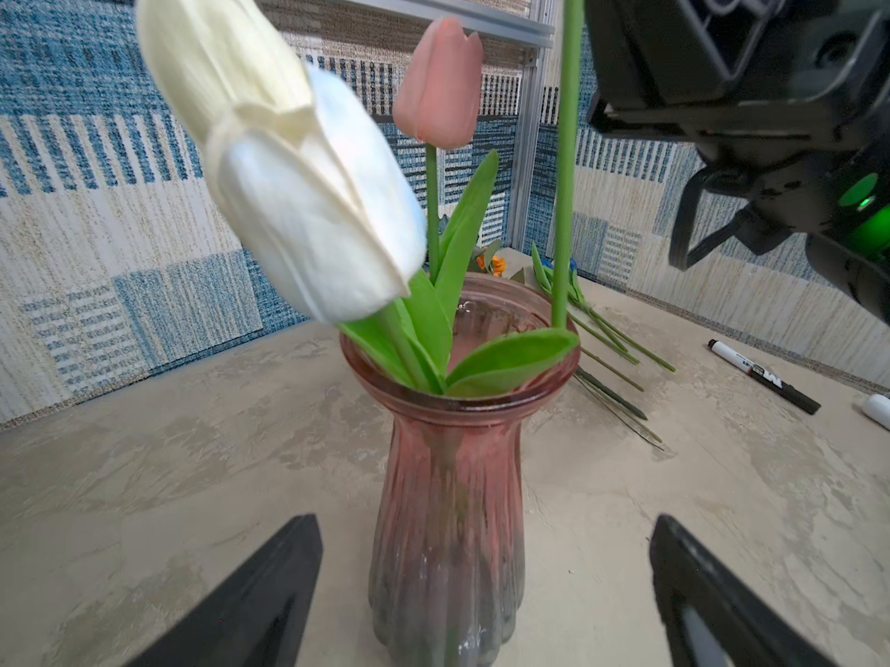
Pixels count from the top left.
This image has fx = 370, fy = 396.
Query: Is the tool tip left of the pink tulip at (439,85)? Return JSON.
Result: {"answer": false}
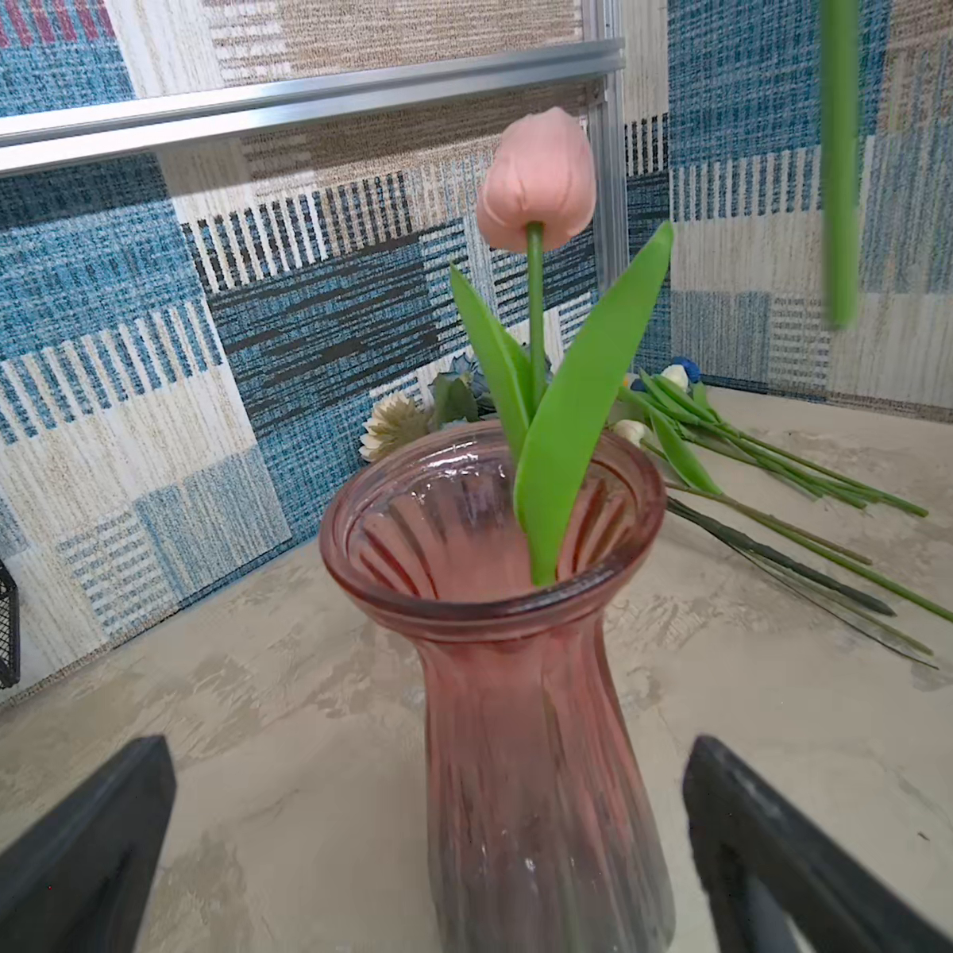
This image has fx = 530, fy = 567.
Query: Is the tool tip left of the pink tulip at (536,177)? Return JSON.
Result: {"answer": true}
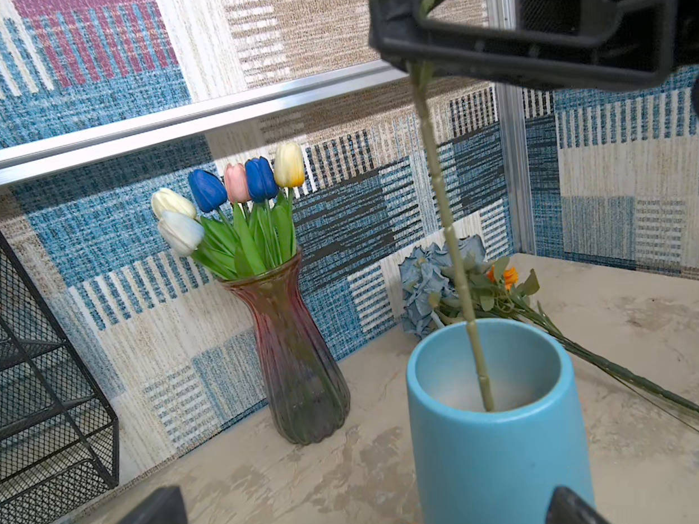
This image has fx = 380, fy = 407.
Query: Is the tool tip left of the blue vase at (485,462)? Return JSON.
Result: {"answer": true}
